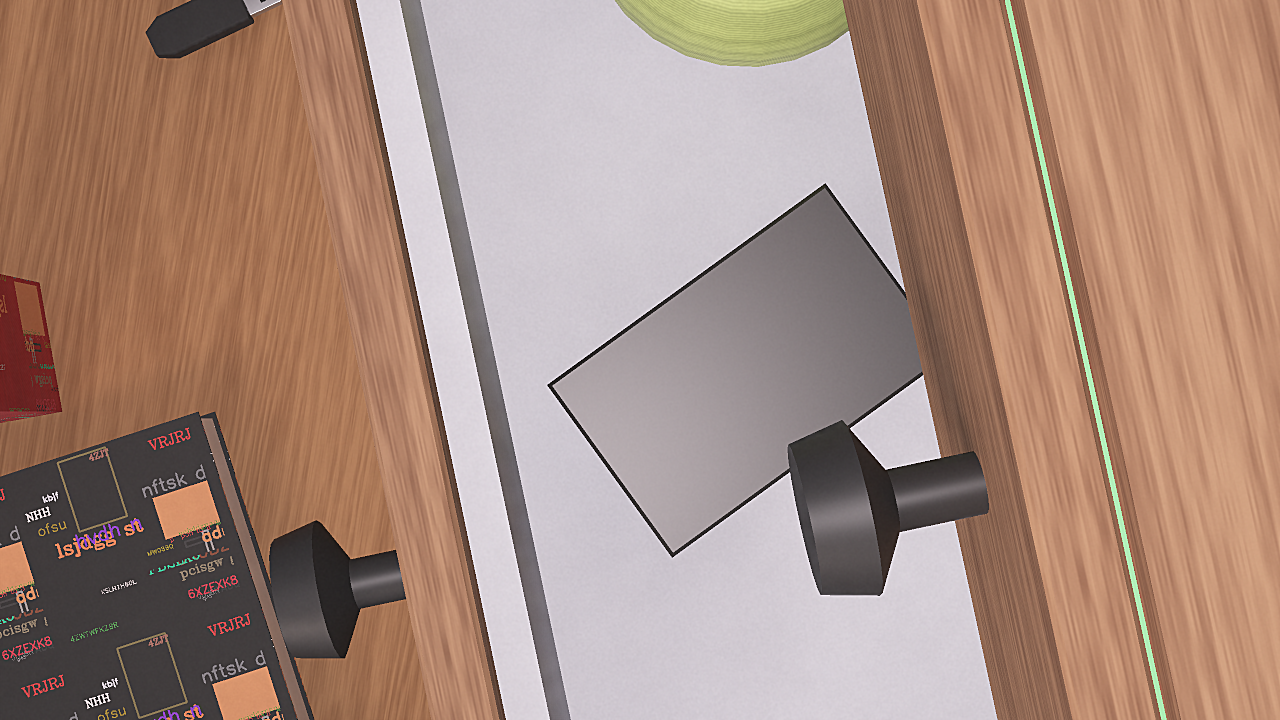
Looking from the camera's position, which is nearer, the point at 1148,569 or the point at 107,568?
the point at 1148,569

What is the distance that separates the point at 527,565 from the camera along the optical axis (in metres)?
0.38

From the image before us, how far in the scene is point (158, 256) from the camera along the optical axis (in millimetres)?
662

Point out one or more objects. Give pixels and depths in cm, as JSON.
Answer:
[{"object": "box", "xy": [744, 369], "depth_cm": 37.8}]

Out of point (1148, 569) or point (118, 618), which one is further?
point (118, 618)

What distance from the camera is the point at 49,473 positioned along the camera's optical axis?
63.4cm

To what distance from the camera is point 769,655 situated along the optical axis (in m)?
0.41

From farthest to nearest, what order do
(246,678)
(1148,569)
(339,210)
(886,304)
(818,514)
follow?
(246,678) → (886,304) → (339,210) → (818,514) → (1148,569)

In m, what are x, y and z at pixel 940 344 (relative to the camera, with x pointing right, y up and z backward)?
(0.048, 0.002, -0.305)

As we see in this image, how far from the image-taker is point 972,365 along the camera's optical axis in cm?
28.0

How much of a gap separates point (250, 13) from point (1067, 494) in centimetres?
46.3

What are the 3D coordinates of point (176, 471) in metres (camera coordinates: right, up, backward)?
(-0.155, -0.037, -0.634)

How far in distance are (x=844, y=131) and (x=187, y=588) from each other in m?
0.32

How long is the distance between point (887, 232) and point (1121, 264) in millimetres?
159

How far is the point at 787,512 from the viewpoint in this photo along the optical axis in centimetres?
40.8

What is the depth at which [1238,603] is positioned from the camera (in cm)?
25.0

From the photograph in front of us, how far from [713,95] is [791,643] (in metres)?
0.12

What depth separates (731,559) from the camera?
0.41 meters
